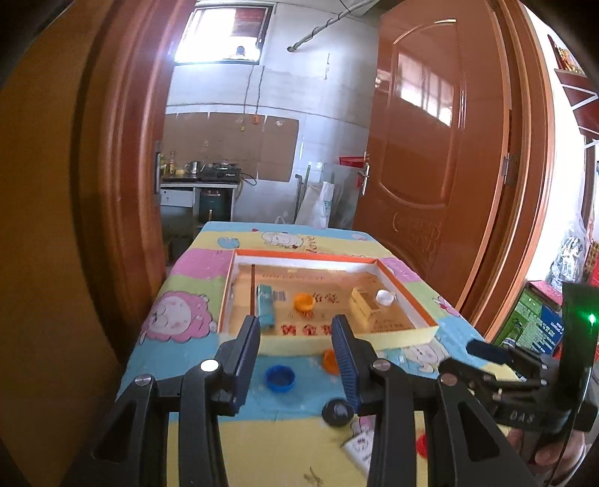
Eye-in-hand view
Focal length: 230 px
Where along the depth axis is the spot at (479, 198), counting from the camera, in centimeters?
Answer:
The spot at (479, 198) sits about 52.4 cm away.
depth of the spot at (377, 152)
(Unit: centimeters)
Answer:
I'd estimate 105.8 cm.
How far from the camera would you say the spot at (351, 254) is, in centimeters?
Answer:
Roughly 57.8 cm from the viewpoint.
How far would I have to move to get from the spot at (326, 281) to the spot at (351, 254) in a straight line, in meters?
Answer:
Approximately 0.189 m.
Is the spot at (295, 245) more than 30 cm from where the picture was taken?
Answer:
yes
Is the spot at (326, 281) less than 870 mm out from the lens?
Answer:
yes
